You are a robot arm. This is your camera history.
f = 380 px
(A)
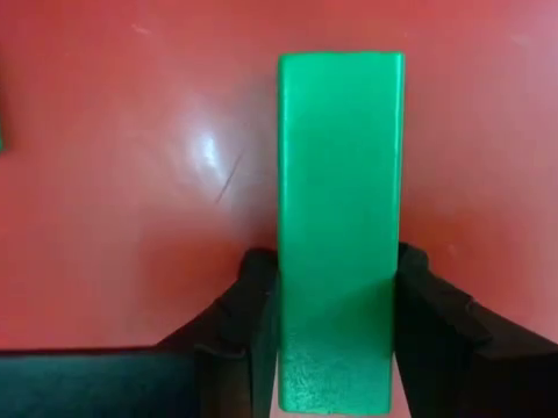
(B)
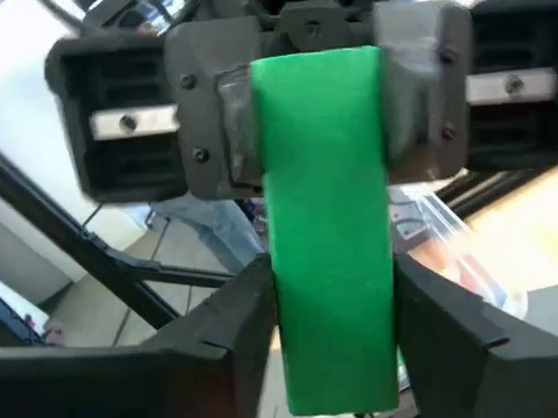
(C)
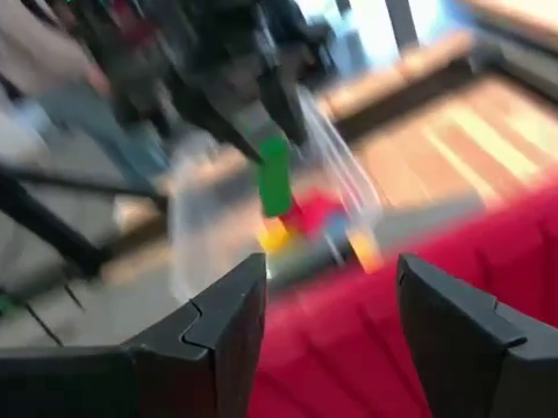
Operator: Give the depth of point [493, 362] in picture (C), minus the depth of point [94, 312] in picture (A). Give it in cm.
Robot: -6.2 centimeters.
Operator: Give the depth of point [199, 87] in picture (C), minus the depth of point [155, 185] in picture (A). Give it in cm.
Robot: 15.7 centimeters.
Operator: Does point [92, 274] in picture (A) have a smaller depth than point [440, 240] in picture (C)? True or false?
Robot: True.
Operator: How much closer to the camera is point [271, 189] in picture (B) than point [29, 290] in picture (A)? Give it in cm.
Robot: 2.9 centimeters.
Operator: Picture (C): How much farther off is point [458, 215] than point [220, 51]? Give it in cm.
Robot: About 13.3 centimeters.
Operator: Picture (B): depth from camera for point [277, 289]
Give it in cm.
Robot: About 9.5 centimeters.
